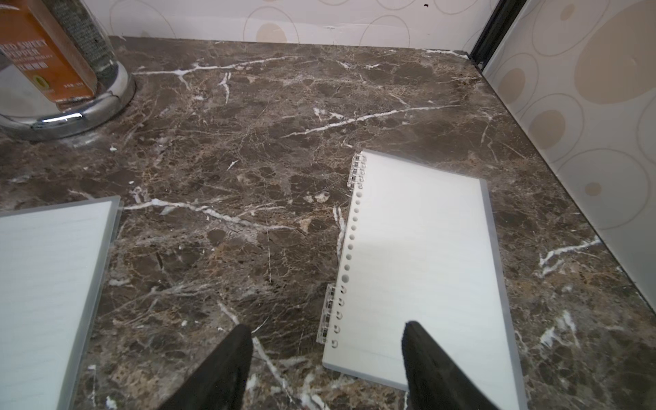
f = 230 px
For alignment with the small notebook near column 420, row 263, would you move the gripper left or right?
=> right
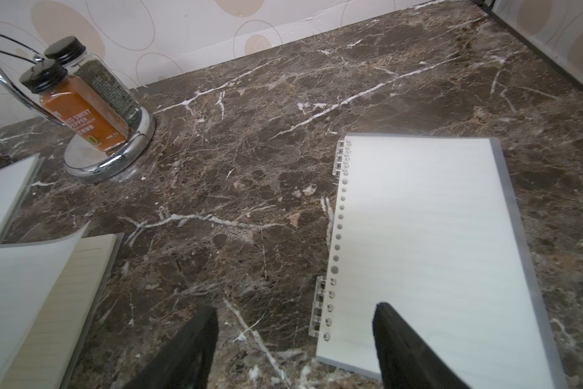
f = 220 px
For alignment with the lined page near column 40, row 364, would you move the gripper left or right?
=> left
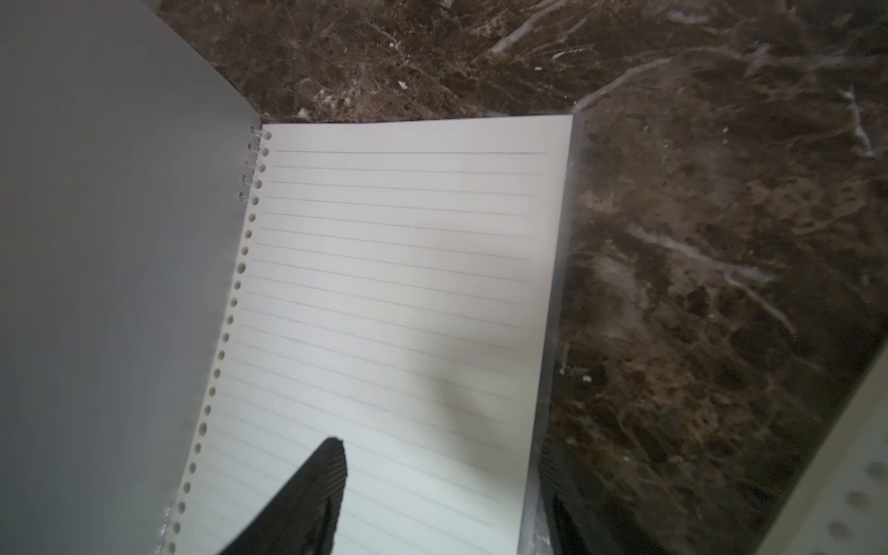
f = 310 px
For alignment with the small notebook, would you move the gripper left or right?
=> left
